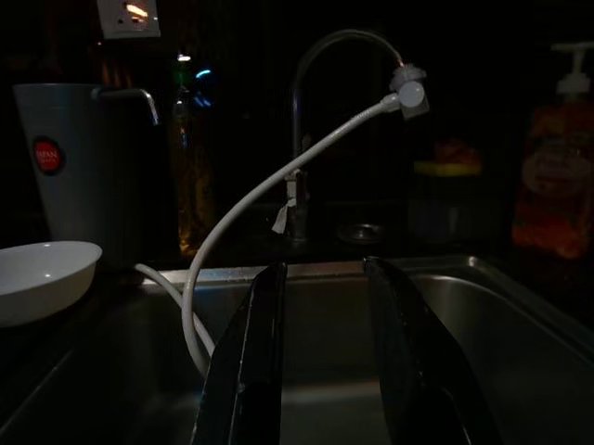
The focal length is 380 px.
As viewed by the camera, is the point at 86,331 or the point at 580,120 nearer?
the point at 86,331

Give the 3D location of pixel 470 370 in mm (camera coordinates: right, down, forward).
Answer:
(31, 28, 67)

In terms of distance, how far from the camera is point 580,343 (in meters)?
0.358

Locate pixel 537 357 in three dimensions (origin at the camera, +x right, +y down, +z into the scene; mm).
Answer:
(258, 153, 396)

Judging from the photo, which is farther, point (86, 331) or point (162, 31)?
point (162, 31)

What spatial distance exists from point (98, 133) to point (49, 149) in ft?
0.194

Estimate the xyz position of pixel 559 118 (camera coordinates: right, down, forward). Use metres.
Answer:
(0.344, -0.125, 0.486)

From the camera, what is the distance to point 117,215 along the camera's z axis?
0.493 metres

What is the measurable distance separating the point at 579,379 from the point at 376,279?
1.249 ft

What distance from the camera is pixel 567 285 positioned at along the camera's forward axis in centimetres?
43.3

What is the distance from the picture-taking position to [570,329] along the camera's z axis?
371 millimetres

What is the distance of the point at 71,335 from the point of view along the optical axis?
391mm

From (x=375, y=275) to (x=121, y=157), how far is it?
46.7cm

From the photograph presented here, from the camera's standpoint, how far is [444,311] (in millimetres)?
509

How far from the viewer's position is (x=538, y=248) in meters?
0.512

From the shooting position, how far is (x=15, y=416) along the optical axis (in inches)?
11.66

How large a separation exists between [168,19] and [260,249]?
0.362 m

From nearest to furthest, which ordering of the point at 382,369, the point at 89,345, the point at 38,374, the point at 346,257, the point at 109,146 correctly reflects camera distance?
1. the point at 382,369
2. the point at 38,374
3. the point at 89,345
4. the point at 109,146
5. the point at 346,257

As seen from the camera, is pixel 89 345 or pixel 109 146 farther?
pixel 109 146

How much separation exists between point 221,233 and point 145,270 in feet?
0.559

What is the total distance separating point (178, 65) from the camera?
0.516m

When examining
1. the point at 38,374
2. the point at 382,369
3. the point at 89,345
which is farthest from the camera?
the point at 89,345

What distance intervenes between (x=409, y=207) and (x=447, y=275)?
0.135 m
